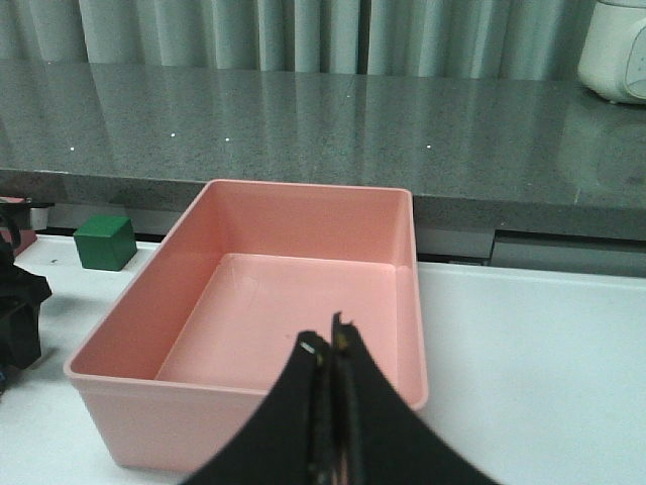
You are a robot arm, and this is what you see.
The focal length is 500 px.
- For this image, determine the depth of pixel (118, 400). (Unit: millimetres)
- 330 millimetres
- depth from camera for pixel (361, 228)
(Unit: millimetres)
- 589 millimetres
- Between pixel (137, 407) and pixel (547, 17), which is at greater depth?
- pixel (547, 17)
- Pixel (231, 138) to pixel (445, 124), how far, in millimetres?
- 344 millimetres
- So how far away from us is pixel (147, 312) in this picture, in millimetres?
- 433 millimetres
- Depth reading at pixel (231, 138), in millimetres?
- 743 millimetres
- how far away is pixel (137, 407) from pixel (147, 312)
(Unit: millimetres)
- 115 millimetres
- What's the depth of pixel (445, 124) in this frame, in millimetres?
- 808 millimetres
